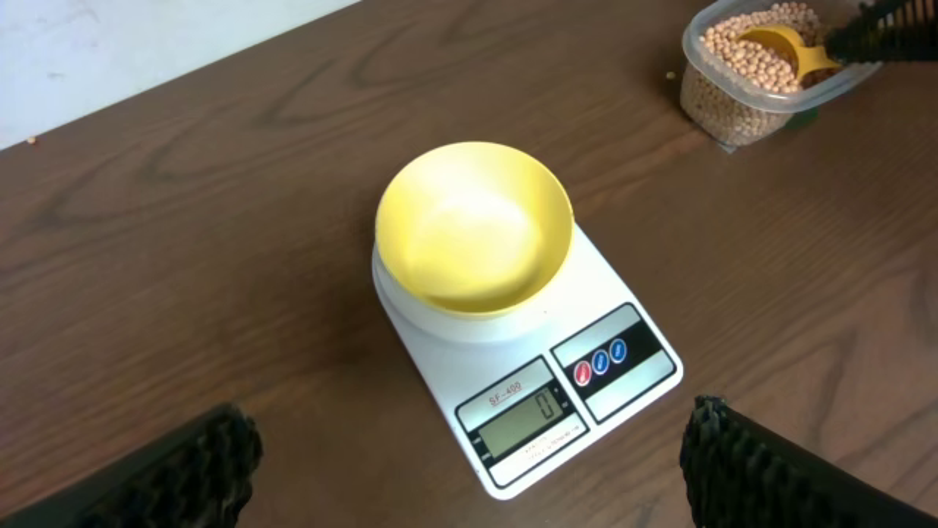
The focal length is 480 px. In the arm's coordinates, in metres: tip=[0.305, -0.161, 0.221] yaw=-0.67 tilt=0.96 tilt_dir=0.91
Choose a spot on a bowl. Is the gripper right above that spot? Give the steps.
Bowl: pixel (472, 228)
Spot straight below the gripper: (471, 495)
Offset right in the picture ≈ -0.002 m
Offset up in the picture ≈ 0.165 m
Picture right, in the arm's axes = (cos(yaw), sin(yaw)) = (cos(-0.67), sin(-0.67)) = (0.784, -0.621)
Picture up, in the arm's axes = (-sin(yaw), cos(yaw)) = (0.621, 0.784)
Move = offset right × picture right + offset up × picture up = -0.002 × (0.784, -0.621) + 0.165 × (0.621, 0.784) = (0.101, 0.131) m
New position = tip + move = (0.305, -0.161) + (0.101, 0.131) = (0.406, -0.030) m
Length of the move = √(0.101² + 0.131²) = 0.165 m
Lined up (within 0.02 m)? 0.165 ≥ 0.02, so no
